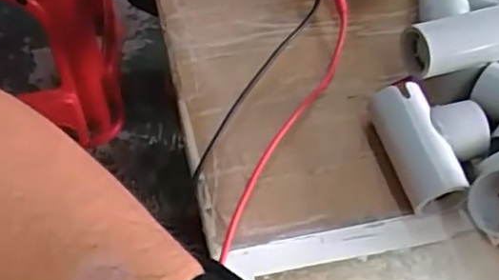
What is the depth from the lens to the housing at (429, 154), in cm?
36.7
